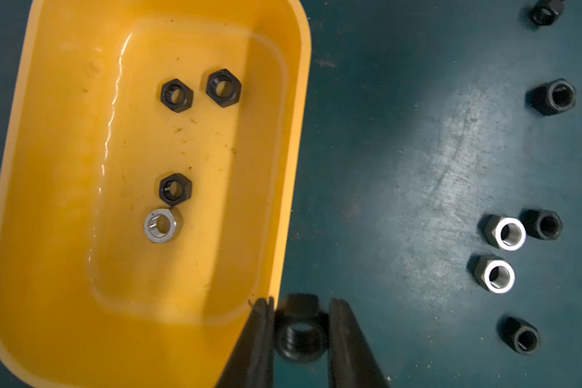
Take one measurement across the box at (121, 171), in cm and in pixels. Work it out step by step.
Real size ~ 16.5 cm
Opposite edges: (4, 153), (291, 198)
Size in the image = sqrt((291 - 4)**2 + (198 - 153)**2) = 291 px
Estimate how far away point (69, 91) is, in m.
0.187
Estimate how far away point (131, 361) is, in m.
0.179
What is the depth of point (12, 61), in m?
0.223
